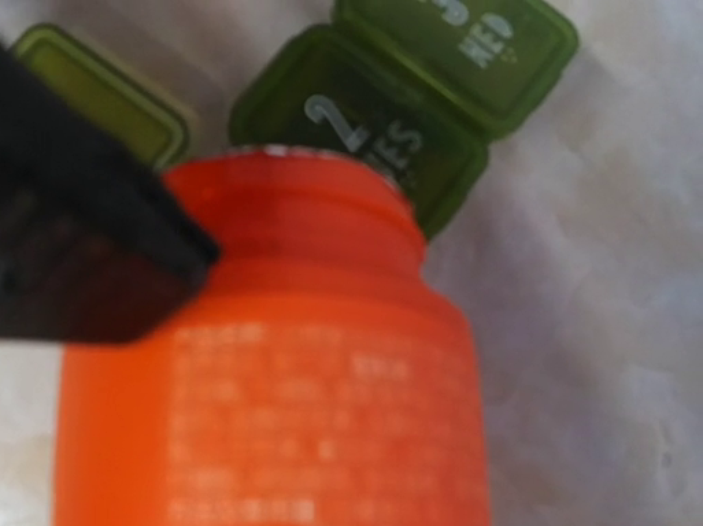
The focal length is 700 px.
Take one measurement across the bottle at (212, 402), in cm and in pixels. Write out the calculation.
Physical size: about 4.6 cm
Endpoints: (60, 402), (480, 402)
Size in the image = 480 - 60 = 420 px
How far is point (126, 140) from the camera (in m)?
0.12
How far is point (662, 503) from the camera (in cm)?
14.0
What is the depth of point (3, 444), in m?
0.14
